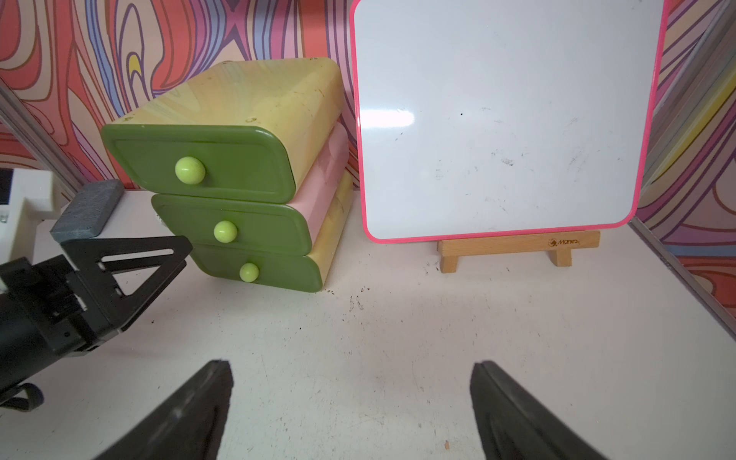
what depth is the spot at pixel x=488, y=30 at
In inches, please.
Roughly 11.5 in.
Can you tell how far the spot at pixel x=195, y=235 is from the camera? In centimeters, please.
Roughly 32.8 cm from the viewpoint.
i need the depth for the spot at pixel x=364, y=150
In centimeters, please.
Looks like 32.4 cm.
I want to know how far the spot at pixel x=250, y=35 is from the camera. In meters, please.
0.419 m from the camera.
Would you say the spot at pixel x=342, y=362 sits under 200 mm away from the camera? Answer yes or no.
No
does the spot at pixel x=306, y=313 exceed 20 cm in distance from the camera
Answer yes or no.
Yes
